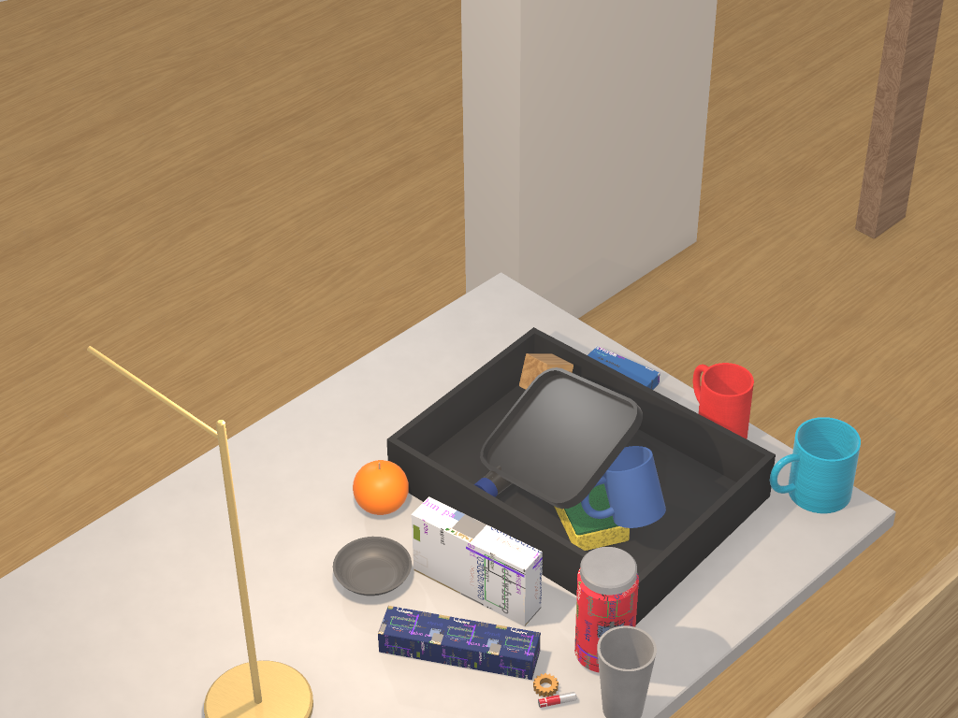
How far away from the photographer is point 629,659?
2.076 m

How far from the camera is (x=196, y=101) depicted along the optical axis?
4.759 meters

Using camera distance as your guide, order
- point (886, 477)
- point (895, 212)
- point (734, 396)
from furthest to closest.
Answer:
point (895, 212)
point (886, 477)
point (734, 396)

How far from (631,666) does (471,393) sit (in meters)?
0.507

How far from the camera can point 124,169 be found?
4519 millimetres

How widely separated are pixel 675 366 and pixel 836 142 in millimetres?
992

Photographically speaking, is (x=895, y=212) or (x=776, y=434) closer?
(x=776, y=434)

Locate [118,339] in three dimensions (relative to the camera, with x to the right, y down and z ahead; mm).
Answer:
(-799, -43, 4008)

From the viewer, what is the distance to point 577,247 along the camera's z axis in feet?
12.825

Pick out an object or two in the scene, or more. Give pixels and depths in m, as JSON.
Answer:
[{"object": "battery", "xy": [557, 699], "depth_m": 2.095}, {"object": "mug", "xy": [820, 466], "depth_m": 2.284}]

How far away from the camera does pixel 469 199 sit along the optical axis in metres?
3.800

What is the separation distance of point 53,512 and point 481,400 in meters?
1.434

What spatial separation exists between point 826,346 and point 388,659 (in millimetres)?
2050

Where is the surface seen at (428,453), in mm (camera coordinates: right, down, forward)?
(-67, 127, 2420)

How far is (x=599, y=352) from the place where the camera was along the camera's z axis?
255.2 centimetres

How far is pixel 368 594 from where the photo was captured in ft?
7.235

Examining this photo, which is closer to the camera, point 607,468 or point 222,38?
point 607,468

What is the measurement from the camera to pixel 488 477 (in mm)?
2325
